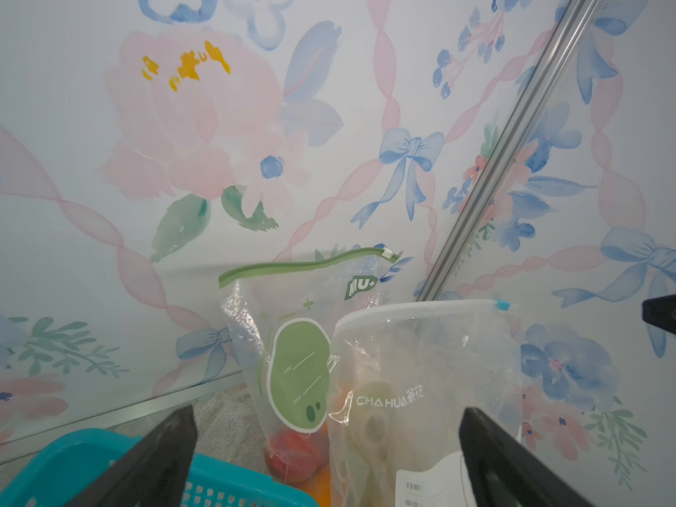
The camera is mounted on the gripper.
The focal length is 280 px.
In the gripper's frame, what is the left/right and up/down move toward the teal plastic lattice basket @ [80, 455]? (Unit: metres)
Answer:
left 0.228 metres / down 0.180 metres
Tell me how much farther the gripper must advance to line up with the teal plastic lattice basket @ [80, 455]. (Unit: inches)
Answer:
3.7 inches
